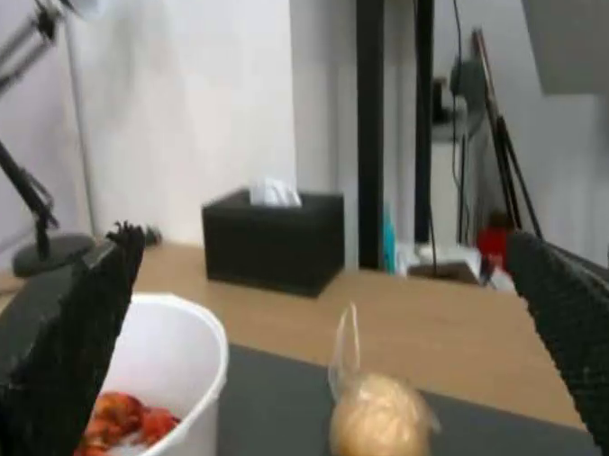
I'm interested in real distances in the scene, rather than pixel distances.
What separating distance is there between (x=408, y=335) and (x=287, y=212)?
220mm

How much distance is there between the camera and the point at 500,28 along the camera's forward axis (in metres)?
2.65

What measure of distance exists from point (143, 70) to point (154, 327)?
584mm

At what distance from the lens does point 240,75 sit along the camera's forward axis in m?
0.78

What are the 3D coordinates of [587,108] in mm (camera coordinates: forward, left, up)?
(2492, -1580, 502)

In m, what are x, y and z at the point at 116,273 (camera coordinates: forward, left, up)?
(0.103, 0.045, -0.008)

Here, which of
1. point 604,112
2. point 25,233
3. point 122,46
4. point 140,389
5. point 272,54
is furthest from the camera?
point 604,112

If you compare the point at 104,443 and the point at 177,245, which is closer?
the point at 104,443

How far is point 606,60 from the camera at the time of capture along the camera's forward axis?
1.46 meters

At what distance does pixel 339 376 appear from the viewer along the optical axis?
0.47 meters

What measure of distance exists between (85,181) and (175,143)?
0.884 ft

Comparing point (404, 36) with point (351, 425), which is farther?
point (404, 36)

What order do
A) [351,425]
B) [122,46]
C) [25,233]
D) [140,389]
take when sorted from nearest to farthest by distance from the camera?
[351,425] → [140,389] → [122,46] → [25,233]

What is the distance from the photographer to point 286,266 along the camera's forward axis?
2.152ft

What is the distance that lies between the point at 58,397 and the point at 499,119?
9.241ft

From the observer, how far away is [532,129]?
2.68 meters

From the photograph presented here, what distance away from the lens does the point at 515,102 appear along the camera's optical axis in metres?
2.69

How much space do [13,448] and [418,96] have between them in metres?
1.32

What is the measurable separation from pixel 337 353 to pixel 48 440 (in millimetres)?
434

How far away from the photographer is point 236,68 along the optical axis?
78.0cm

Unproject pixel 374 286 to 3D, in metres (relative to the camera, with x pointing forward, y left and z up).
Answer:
(0.677, -0.106, -0.068)

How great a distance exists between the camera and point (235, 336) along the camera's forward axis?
0.56 meters
